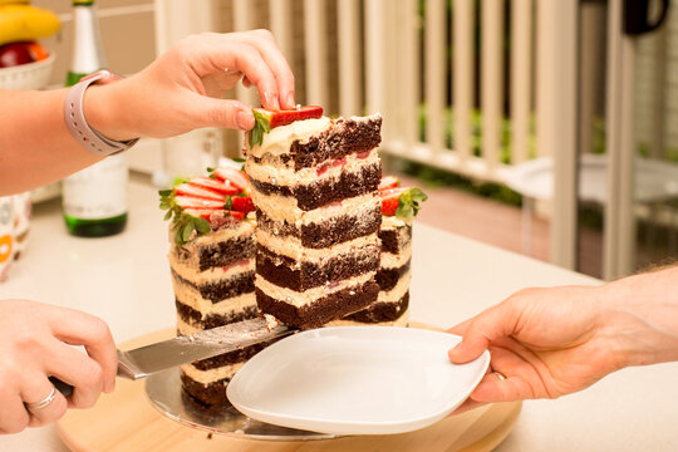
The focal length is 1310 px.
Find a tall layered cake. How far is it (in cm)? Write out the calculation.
Position in the image: (211, 269)
Edge pixels: (214, 171), (214, 404)
Size in the image = 404 - 171 = 233 px
Actual size ≈ 18.6 cm
Distance = focal length × actual size / size in the image = 1310 × 18.6 / 233 = 104.6 cm
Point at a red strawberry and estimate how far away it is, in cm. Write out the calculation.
Position in the image: (291, 114)
Edge pixels: (265, 117), (322, 111)
Size in the image = √((322 - 265)² + (117 - 111)²) = 57 px
Actual size ≈ 4.0 cm
Distance = focal length × actual size / size in the image = 1310 × 4.0 / 57 = 91.9 cm
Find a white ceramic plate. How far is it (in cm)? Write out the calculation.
Position in the image: (355, 379)
Edge pixels: (227, 387), (484, 374)
Size in the image = √((484 - 227)² + (387 - 374)²) = 257 px
Actual size ≈ 19.4 cm
Distance = focal length × actual size / size in the image = 1310 × 19.4 / 257 = 98.9 cm
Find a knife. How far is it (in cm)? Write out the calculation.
Position in the image: (190, 348)
Edge pixels: (54, 386), (298, 330)
Size in the image = √((298 - 54)² + (386 - 330)²) = 250 px
Actual size ≈ 18.1 cm
Distance = focal length × actual size / size in the image = 1310 × 18.1 / 250 = 94.8 cm
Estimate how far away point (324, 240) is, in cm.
95.1
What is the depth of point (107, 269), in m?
1.334
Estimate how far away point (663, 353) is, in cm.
94.5
